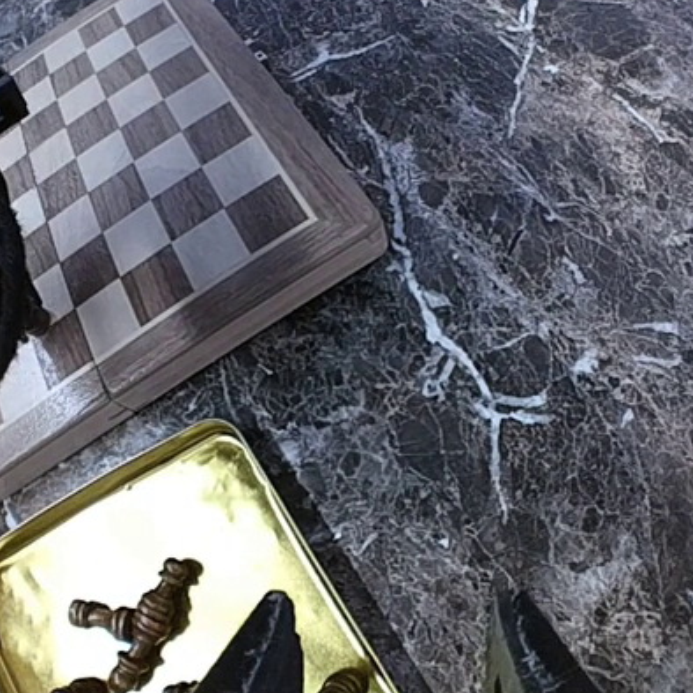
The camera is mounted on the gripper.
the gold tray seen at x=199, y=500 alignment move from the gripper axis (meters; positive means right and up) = [-0.085, -0.093]
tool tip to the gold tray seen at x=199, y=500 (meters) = 0.178
